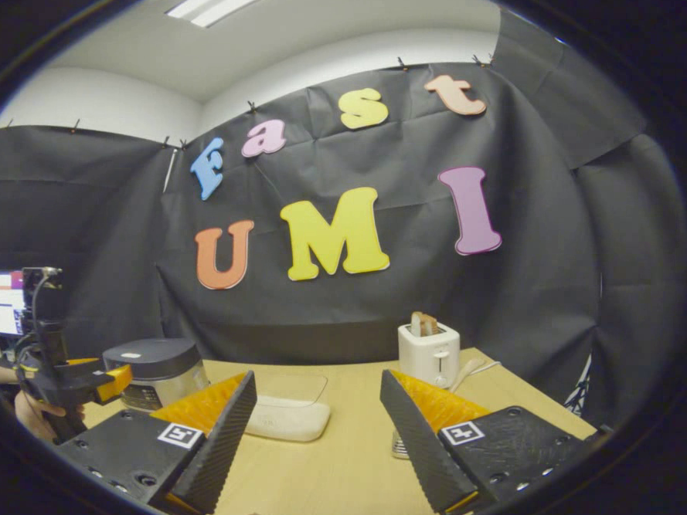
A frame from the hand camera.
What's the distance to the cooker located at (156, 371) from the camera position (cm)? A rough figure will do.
35cm
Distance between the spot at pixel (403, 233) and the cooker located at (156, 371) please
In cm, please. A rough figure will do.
76cm
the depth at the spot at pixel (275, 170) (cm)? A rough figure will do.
93cm
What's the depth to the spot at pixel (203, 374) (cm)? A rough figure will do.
49cm
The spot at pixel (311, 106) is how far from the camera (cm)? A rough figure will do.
94cm
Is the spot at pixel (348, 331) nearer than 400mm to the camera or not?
no
